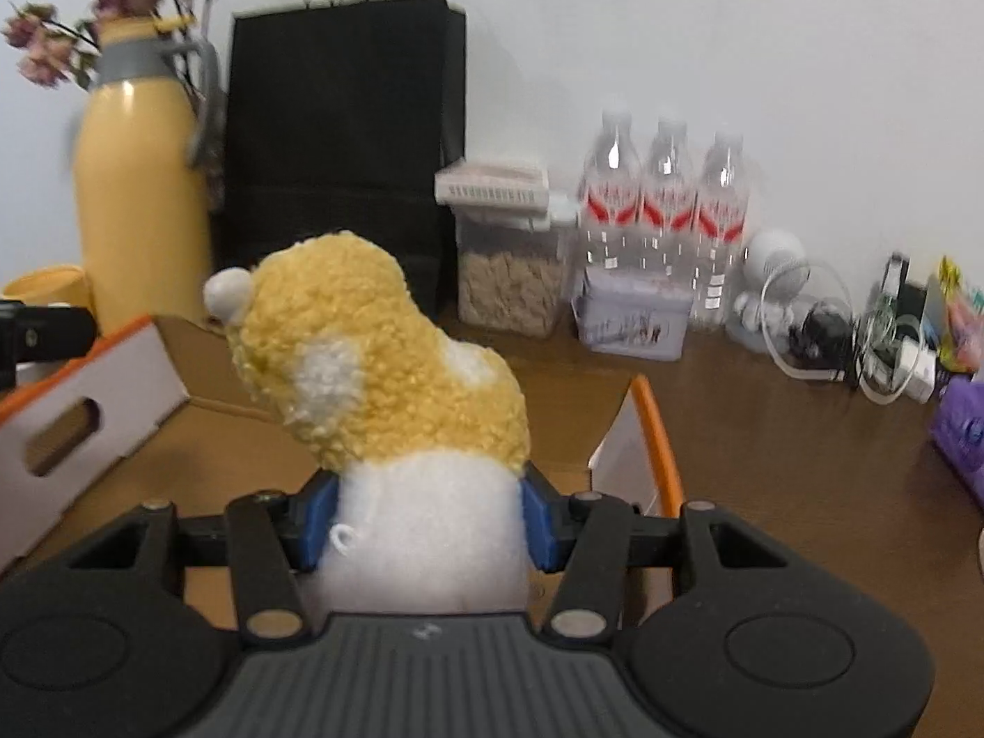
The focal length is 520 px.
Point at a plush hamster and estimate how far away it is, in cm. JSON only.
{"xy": [413, 414], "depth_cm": 12.4}
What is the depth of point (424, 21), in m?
0.404
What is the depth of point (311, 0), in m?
0.514
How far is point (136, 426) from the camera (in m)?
0.309
